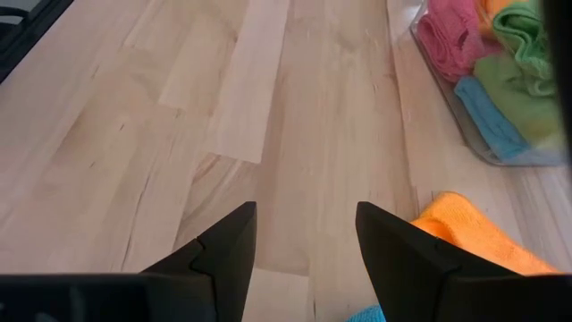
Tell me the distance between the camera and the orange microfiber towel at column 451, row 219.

approx. 24.0 cm

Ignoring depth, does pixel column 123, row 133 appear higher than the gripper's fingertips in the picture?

yes

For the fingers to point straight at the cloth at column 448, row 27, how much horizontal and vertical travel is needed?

right: 16.8 cm; up: 8.4 cm

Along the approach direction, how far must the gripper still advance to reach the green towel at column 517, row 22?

approx. 20.2 cm

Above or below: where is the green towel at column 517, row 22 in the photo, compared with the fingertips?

above

